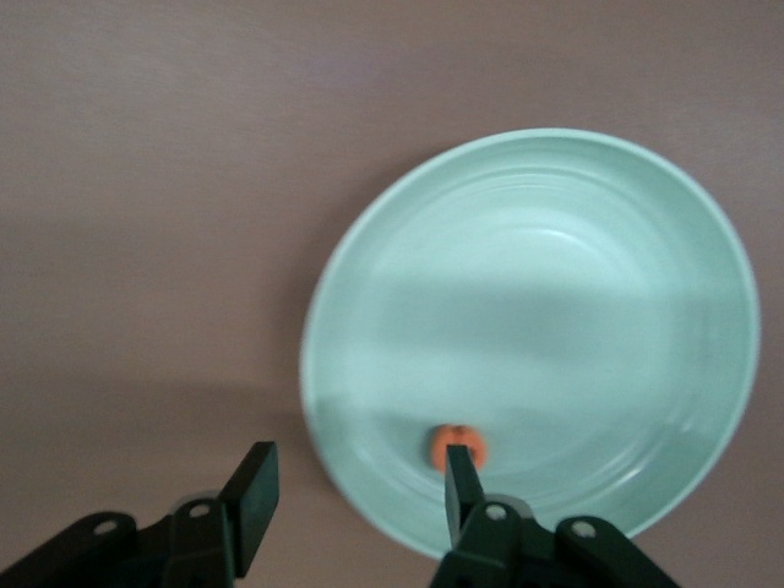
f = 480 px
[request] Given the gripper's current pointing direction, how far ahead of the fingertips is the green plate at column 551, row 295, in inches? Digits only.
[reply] 2.4
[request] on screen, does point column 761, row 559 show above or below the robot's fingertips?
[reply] below
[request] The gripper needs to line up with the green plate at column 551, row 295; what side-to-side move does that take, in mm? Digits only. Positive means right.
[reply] +84
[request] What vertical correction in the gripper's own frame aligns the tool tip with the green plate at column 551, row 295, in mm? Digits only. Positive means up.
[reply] +53
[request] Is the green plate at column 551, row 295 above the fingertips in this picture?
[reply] yes
